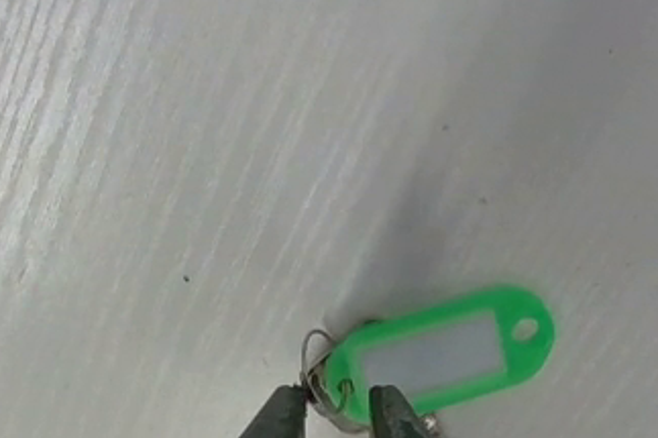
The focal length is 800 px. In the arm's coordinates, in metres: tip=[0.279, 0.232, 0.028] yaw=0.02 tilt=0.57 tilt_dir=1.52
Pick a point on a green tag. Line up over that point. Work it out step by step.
Green tag: pixel (473, 347)
Where the gripper would land: (335, 366)
Gap right in the picture ≈ 0.029 m
Gap up in the picture ≈ 0.003 m
Picture right, in the arm's axes = (cos(yaw), sin(yaw)) = (cos(0.02), sin(0.02)) = (1.000, 0.020)
Picture up, in the arm's axes = (-sin(yaw), cos(yaw)) = (-0.020, 1.000)
Move = gap right × picture right + gap up × picture up = 0.029 × (1.000, 0.020) + 0.003 × (-0.020, 1.000) = (0.029, 0.004) m
Goal = tip + move = (0.279, 0.232) + (0.029, 0.004) = (0.308, 0.236) m
Length of the move = √(0.029² + 0.004²) = 0.029 m
Lined up to begin with (within 0.02 m)? 0.029 ≥ 0.02, so no
